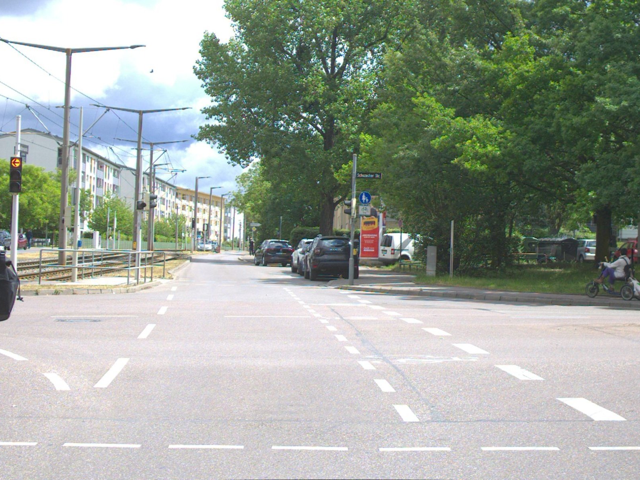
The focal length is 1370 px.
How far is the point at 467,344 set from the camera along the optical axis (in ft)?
59.2

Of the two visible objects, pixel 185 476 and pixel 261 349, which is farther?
pixel 261 349

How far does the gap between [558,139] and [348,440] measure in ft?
107

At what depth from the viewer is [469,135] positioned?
42.6 m

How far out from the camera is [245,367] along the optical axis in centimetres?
1462

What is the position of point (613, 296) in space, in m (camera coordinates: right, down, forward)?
(7.67, 1.46, 35.77)

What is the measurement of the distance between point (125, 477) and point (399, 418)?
10.8ft

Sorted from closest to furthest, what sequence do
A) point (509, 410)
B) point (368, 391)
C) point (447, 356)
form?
point (509, 410)
point (368, 391)
point (447, 356)

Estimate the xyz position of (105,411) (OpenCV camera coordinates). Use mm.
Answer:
(-1723, 1366, 11040)

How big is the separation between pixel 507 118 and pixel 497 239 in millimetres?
4219

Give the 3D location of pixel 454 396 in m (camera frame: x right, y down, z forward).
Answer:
(1.21, 1.40, 12.38)

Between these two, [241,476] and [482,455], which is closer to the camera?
[241,476]

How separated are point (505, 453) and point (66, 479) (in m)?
2.98

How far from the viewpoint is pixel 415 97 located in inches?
2013

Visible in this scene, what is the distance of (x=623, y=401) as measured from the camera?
12.0m

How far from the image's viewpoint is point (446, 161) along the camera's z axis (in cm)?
4529

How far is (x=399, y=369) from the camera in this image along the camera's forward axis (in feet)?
48.6

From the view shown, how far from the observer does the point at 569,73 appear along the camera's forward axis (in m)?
42.8

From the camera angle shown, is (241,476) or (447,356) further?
(447,356)

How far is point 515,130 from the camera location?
138 ft

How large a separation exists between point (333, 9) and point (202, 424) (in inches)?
2791

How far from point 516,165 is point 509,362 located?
2931 centimetres

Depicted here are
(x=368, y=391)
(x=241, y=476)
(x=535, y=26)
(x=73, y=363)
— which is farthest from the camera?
(x=535, y=26)
